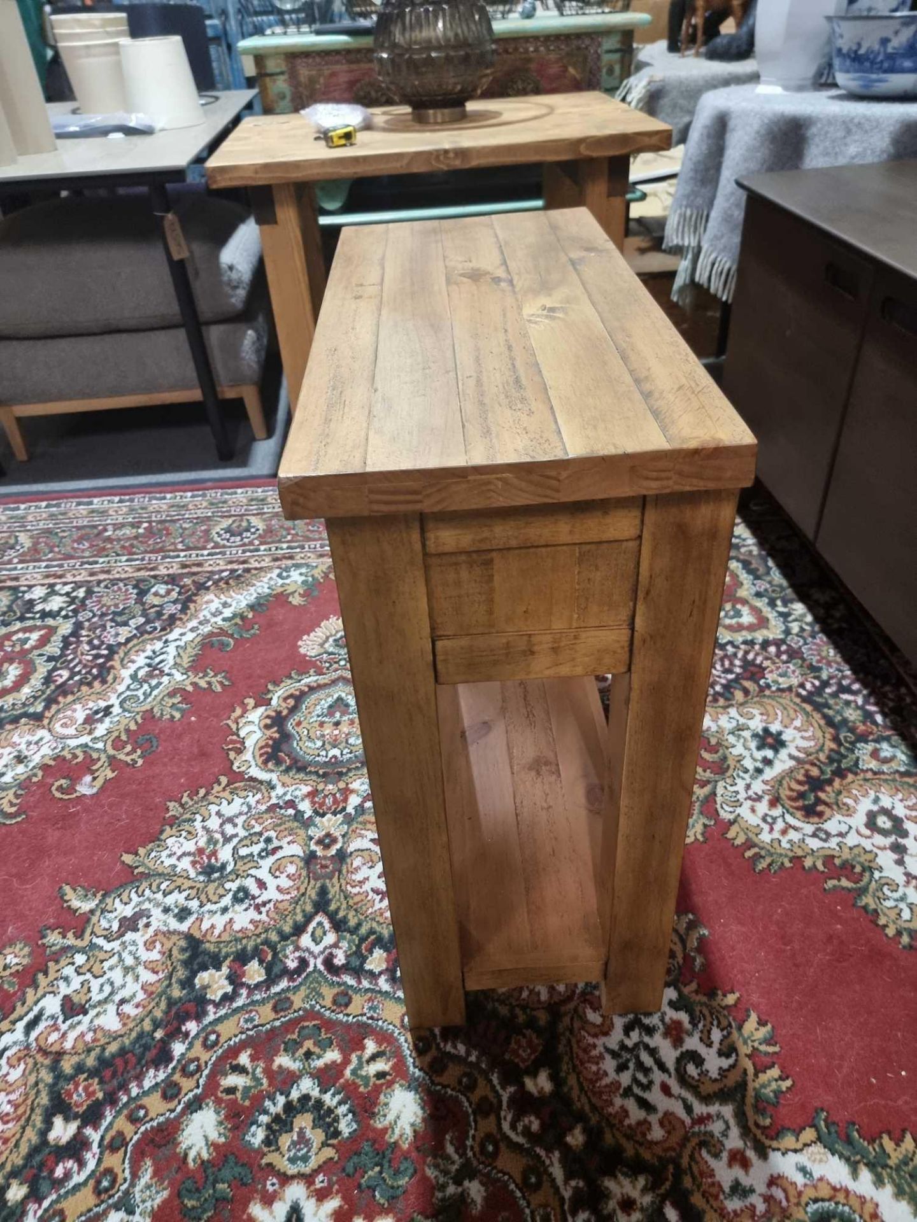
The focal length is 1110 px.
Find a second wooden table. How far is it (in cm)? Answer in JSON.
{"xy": [416, 148], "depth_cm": 224.5}
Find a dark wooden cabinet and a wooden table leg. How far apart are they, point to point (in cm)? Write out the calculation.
Dark wooden cabinet: pixel (795, 352), depth: about 209.9 cm
Wooden table leg: pixel (661, 733), depth: about 126.8 cm
Offset in the image plane: about 75.1 cm
Depth offset = 209.9 - 126.8 = 83.1 cm
Total distance = sqrt(offset in the image plane^2 + depth offset^2) = sqrt(75.1^2 + 83.1^2) = 112.0 cm
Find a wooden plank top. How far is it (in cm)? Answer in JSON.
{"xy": [497, 377], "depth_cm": 124.7}
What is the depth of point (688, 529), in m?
1.152
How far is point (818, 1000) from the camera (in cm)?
153.3
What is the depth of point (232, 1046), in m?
1.532
